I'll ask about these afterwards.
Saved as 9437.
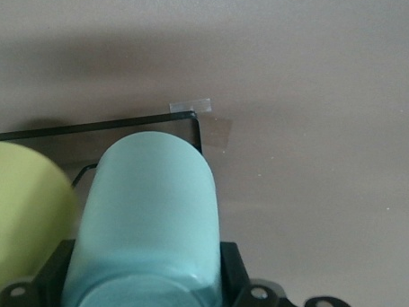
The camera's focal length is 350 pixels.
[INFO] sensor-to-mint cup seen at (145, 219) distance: 135 mm
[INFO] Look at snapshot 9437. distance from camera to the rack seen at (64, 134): 253 mm
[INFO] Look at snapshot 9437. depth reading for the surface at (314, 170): 294 mm
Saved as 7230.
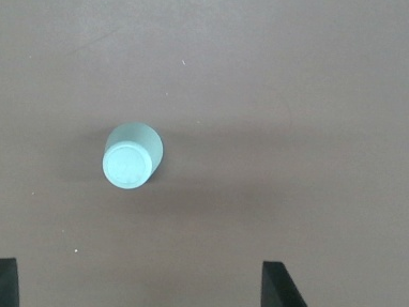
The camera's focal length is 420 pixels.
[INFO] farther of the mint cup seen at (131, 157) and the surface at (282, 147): the surface at (282, 147)
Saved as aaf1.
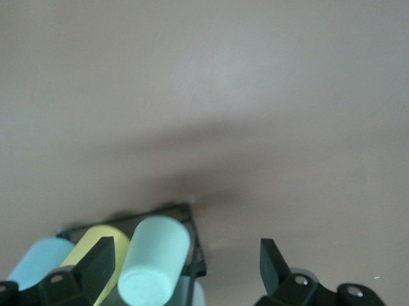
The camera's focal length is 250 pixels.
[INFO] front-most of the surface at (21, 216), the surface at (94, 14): the surface at (94, 14)
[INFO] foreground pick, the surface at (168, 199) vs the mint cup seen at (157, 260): the mint cup seen at (157, 260)
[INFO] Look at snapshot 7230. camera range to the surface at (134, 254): 585 mm
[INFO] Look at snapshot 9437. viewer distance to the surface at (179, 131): 262 mm
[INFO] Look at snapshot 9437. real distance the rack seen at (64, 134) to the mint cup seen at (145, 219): 150 mm
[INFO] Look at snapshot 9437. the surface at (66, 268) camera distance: 137 mm
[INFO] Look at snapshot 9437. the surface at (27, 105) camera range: 241 mm
